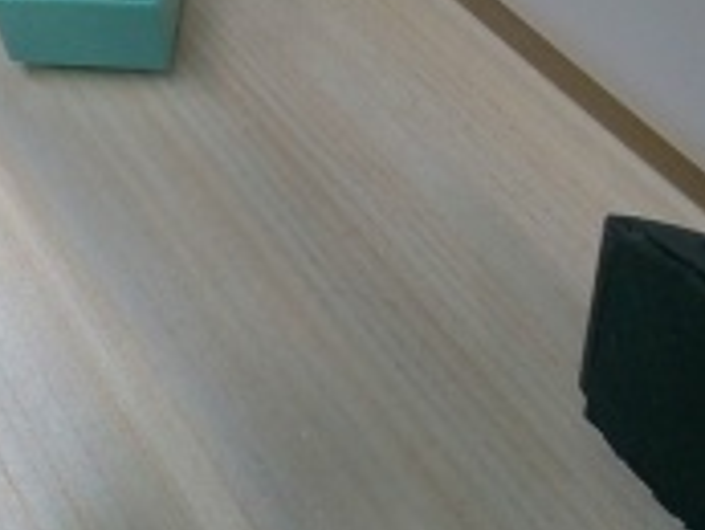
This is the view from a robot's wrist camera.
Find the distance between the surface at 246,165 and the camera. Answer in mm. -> Depth: 159mm.
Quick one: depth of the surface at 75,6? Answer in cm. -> 14.5cm or so.
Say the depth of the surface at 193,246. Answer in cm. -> About 15.1cm from the camera.
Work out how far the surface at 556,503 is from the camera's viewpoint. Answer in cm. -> About 13.9cm from the camera.
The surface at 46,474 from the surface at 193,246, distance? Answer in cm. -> The distance is about 4.5cm.
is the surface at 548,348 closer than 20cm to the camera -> Yep.
